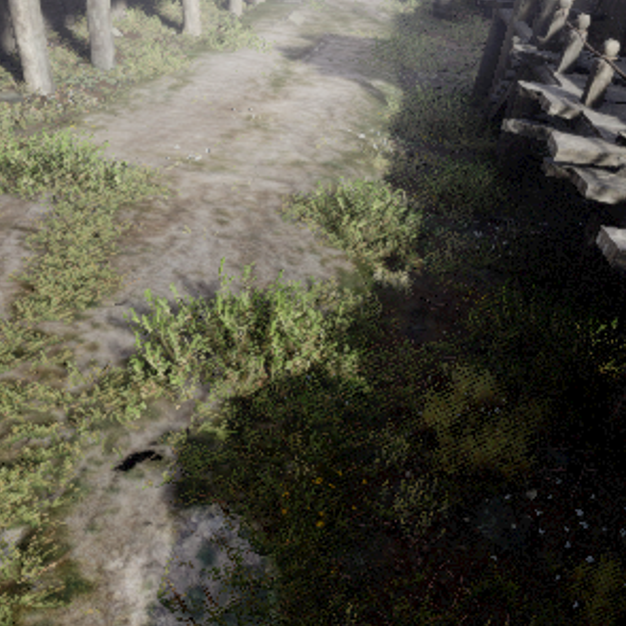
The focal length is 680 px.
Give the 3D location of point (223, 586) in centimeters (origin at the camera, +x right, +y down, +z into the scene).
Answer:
(-46, 152, 399)

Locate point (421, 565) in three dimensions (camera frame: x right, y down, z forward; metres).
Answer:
(0.72, 1.62, 4.37)

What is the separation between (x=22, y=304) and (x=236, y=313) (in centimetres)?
177

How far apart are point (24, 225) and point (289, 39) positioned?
13.0 metres

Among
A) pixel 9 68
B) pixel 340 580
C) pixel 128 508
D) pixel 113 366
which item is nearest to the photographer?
pixel 340 580

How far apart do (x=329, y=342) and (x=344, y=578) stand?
7.30 feet

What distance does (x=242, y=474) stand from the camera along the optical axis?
4619 millimetres

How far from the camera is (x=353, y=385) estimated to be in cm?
579

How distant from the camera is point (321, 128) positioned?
11786 millimetres

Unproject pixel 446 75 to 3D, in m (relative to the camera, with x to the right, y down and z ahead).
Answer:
(3.67, -6.47, 17.86)

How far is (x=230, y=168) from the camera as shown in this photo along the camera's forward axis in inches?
378

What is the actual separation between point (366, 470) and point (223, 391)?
123cm

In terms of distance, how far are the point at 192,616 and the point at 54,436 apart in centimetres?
170

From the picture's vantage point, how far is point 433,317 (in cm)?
699

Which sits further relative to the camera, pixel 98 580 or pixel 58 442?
pixel 58 442

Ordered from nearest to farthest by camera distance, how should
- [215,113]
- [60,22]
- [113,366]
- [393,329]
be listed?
[113,366] → [393,329] → [215,113] → [60,22]

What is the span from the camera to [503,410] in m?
5.75

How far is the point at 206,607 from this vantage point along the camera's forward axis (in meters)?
3.92

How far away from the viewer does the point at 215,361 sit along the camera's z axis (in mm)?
5220

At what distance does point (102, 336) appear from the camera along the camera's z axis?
596 cm

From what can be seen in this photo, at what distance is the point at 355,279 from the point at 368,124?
6.05 meters

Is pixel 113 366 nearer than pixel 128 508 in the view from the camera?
No

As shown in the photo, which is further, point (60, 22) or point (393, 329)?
point (60, 22)
